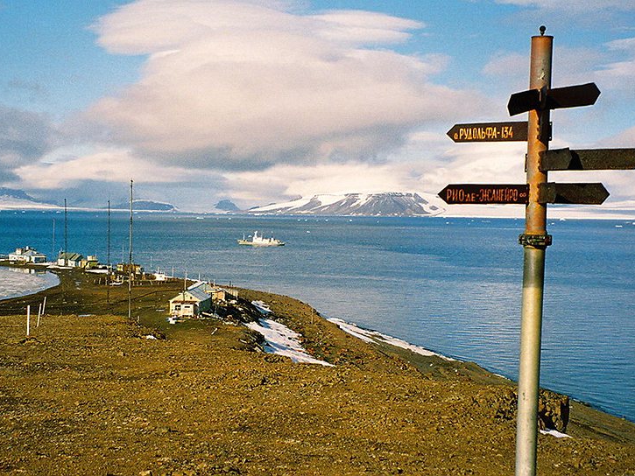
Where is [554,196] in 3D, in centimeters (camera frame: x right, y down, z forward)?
(287, -50, 762)

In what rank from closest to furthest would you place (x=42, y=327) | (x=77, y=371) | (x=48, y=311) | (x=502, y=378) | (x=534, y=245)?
(x=534, y=245) < (x=77, y=371) < (x=42, y=327) < (x=502, y=378) < (x=48, y=311)

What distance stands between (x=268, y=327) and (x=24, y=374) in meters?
30.3

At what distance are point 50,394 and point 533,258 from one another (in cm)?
1776

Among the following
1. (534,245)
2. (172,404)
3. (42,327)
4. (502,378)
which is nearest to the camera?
(534,245)

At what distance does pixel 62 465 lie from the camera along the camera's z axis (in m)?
13.9

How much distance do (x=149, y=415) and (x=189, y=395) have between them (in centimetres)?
241

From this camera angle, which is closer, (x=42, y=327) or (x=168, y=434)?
(x=168, y=434)

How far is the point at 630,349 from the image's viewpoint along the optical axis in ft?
185

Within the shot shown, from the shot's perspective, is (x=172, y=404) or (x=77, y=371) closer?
(x=172, y=404)

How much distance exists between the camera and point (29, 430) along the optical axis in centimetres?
1648

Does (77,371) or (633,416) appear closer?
(77,371)

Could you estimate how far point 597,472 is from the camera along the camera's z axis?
14.8m

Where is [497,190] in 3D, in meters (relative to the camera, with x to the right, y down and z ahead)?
(2.28, -0.61, 8.00)

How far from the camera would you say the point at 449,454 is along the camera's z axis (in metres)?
16.0

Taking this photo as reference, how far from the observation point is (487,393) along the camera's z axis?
2223cm

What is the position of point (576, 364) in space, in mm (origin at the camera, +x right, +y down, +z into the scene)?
(20918, 10222, 50968)

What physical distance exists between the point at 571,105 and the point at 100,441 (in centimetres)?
1364

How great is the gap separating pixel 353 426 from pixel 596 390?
32.0 m

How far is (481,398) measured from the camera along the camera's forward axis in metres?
21.4

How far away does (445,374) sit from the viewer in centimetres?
4363

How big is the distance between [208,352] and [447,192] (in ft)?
76.6

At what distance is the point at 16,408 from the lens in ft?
61.5
